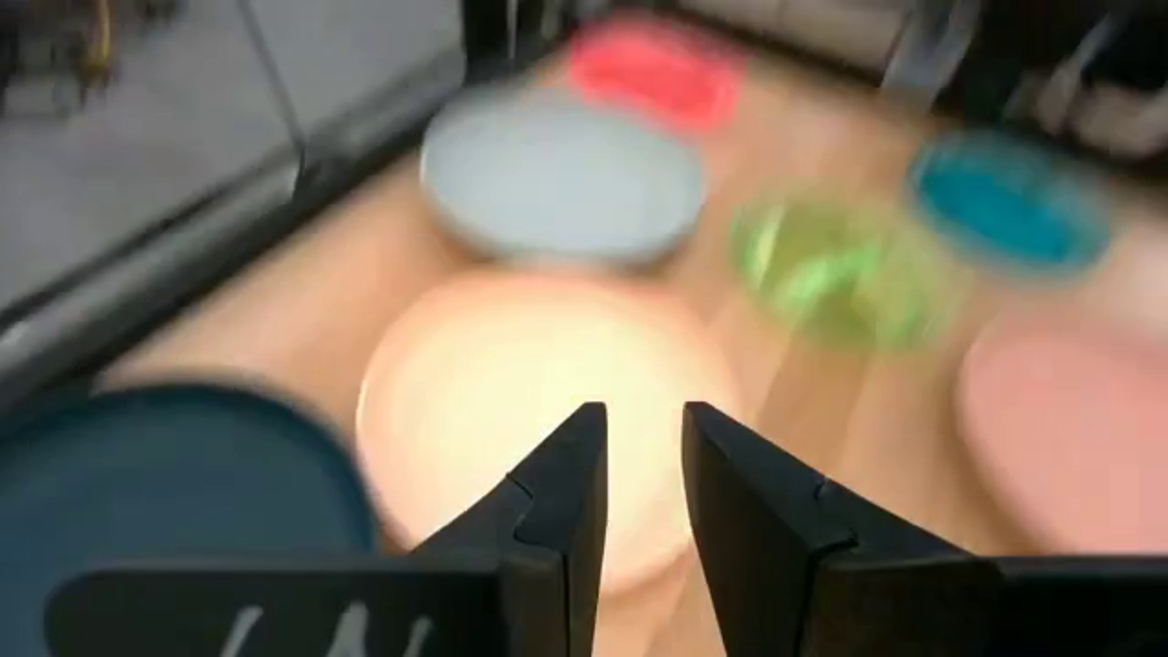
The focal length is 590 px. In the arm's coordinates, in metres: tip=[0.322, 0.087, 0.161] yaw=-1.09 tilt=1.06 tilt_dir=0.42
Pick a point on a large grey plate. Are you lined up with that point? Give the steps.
Large grey plate: pixel (561, 181)
Where the gripper would land if it went straight down: (566, 656)
Gap right in the picture ≈ -0.014 m
Gap up in the picture ≈ 0.296 m
Picture right, in the arm's axes = (cos(yaw), sin(yaw)) = (cos(-1.09), sin(-1.09)) = (0.462, -0.887)
Picture up, in the arm's axes = (-sin(yaw), cos(yaw)) = (0.887, 0.462)
Move = gap right · picture right + gap up · picture up = -0.014 · (0.462, -0.887) + 0.296 · (0.887, 0.462) = (0.256, 0.149) m
Goal = tip + move = (0.322, 0.087) + (0.256, 0.149) = (0.578, 0.236) m
Distance to move = √(0.256² + 0.149²) = 0.296 m
Lined up (within 0.02 m)? 0.296 ≥ 0.02, so no
